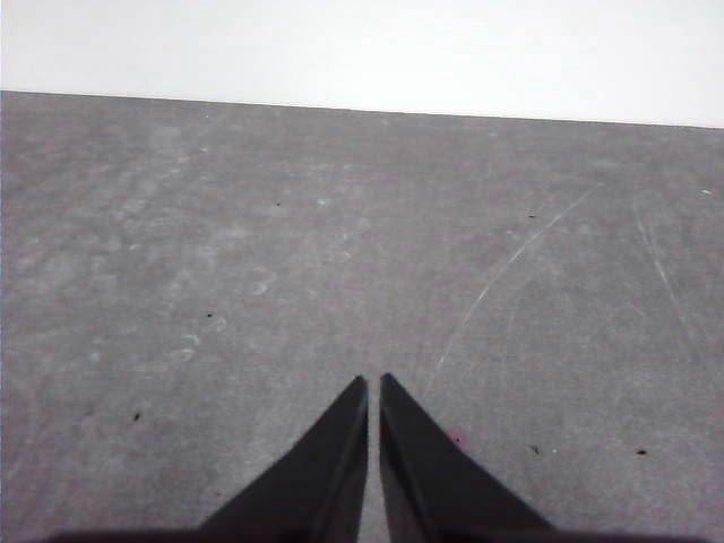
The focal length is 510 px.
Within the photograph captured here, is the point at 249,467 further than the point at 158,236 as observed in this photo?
No

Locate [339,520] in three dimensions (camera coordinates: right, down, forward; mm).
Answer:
(-5, 41, 83)

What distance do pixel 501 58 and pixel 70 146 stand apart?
507 millimetres

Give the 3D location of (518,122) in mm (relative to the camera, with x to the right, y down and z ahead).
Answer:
(196, -196, 678)

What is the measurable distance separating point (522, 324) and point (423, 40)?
440mm

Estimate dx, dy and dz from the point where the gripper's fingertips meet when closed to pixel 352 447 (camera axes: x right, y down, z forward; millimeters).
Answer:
(-4, 2, -33)

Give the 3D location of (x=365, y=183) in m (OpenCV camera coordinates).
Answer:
(-0.005, -0.084, 0.497)

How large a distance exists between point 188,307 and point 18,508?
0.141m

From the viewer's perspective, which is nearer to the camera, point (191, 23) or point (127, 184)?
point (127, 184)

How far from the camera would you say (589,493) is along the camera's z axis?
232 millimetres

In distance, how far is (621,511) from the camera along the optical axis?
0.739 ft

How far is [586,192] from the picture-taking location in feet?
1.661

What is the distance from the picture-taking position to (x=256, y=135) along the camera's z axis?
0.593m

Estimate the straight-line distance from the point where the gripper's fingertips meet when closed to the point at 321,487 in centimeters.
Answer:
4.8

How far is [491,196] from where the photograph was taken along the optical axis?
0.487 meters

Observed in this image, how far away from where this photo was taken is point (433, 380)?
0.932 ft

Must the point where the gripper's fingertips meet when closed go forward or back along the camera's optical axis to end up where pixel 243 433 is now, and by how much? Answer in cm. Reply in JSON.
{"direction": "forward", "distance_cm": 12.6}

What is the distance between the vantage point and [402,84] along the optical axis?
0.662 m

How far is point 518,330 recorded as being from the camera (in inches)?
12.74

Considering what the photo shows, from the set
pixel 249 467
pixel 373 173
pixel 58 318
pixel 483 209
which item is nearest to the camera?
pixel 249 467

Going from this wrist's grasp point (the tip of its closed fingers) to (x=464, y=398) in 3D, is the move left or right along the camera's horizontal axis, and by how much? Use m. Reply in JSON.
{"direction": "right", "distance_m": 0.049}

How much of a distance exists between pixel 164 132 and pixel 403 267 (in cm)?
36.3

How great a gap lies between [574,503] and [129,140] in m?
0.539

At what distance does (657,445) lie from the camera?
25.6 centimetres

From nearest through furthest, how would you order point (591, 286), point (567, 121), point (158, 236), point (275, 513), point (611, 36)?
1. point (275, 513)
2. point (591, 286)
3. point (158, 236)
4. point (611, 36)
5. point (567, 121)

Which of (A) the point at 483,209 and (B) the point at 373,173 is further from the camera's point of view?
(B) the point at 373,173

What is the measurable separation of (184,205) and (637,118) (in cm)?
58.6
